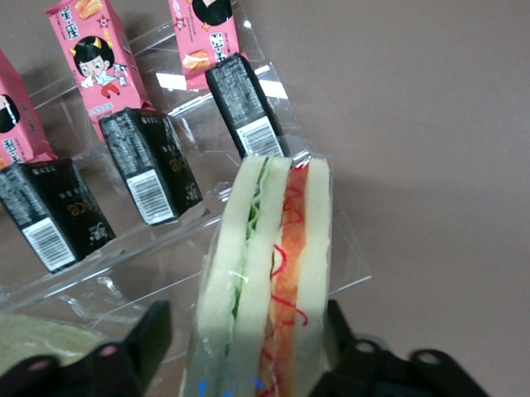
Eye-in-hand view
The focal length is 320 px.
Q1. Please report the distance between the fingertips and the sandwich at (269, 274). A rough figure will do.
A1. Around 3 cm.

